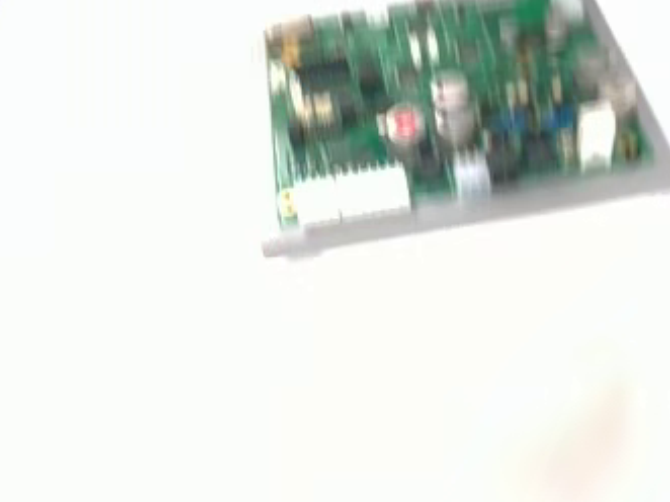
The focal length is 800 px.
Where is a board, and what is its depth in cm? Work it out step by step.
Location: (426, 110)
Edges: (272, 138), (635, 77)
Size in pixels = sqrt((635 - 272)**2 + (138 - 77)**2) = 368 px
Actual size ~ 18.5 cm
Distance = focal length * actual size / size in pixels = 800 * 18.5 / 368 = 40.2 cm
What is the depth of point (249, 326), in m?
0.509
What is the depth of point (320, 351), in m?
0.494
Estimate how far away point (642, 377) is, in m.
0.468
